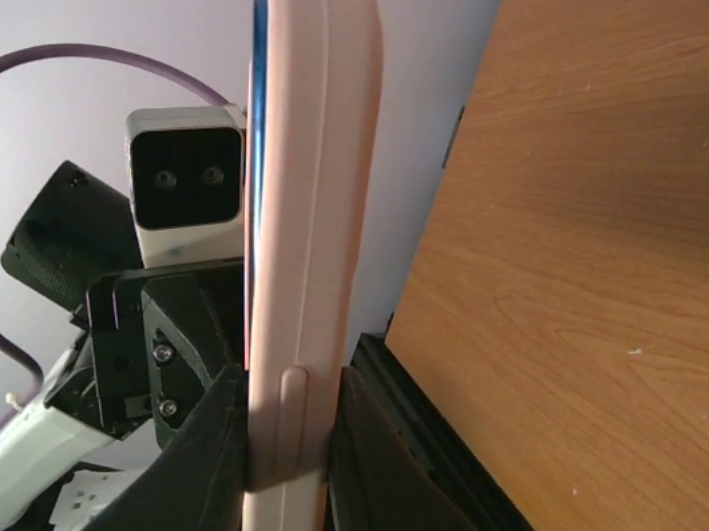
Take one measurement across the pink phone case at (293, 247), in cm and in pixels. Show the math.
True size ~ 1.3 cm
Opposite edges: (256, 246), (357, 250)
Apparent size = sqrt((357 - 256)**2 + (250 - 246)**2) = 101 px
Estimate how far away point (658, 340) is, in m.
0.288
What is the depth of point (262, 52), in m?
0.062
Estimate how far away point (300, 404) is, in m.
0.072
